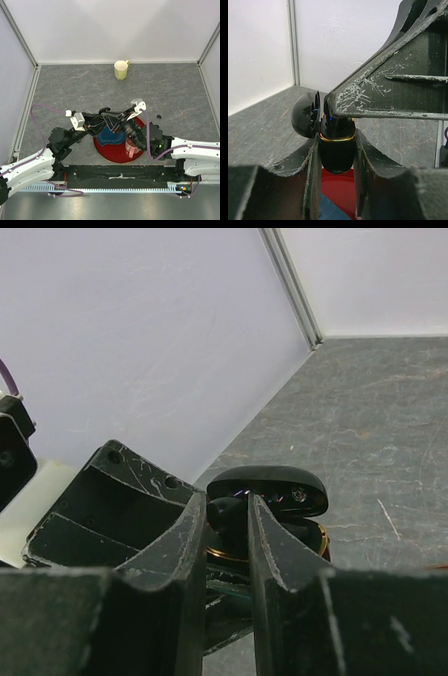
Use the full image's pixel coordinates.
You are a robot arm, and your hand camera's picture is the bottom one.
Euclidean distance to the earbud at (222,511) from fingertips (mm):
4
